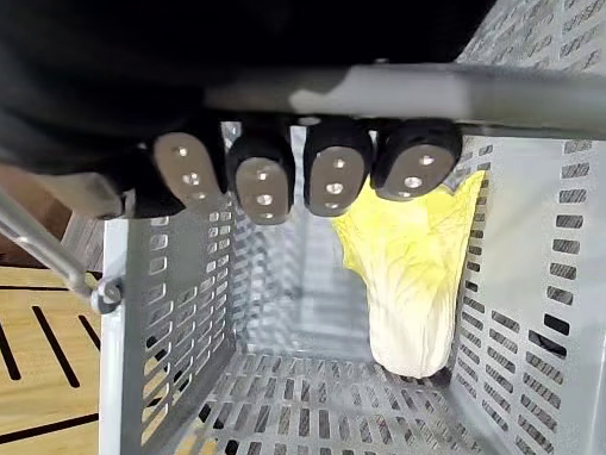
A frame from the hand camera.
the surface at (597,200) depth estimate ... 158 millimetres.
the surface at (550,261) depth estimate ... 189 millimetres.
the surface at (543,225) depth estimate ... 196 millimetres.
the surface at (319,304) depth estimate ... 345 millimetres.
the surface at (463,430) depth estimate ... 263 millimetres.
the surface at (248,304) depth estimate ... 350 millimetres.
